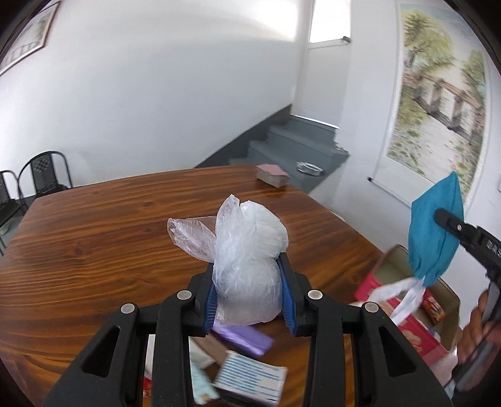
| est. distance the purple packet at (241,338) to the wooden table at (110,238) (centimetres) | 32.6 |
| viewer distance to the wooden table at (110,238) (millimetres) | 328 |
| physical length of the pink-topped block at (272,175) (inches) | 4.9 |
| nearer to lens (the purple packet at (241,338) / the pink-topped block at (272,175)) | purple packet |
